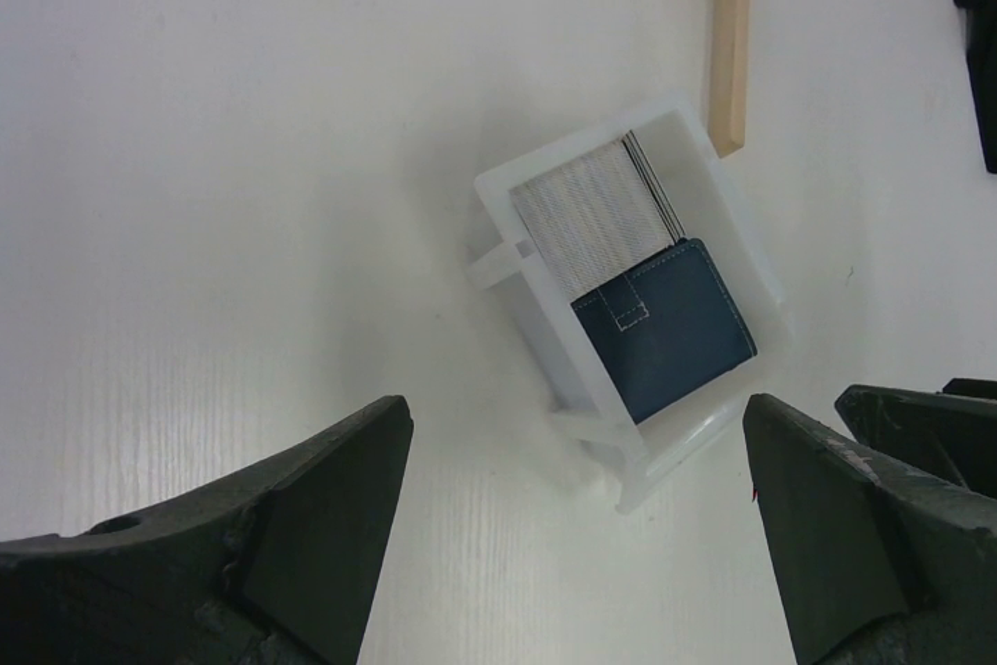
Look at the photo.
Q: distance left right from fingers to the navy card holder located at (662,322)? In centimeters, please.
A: For the navy card holder located at (662,322): 4.4 centimeters to the right.
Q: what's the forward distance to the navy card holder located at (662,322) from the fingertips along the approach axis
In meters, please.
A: Looks like 0.125 meters.
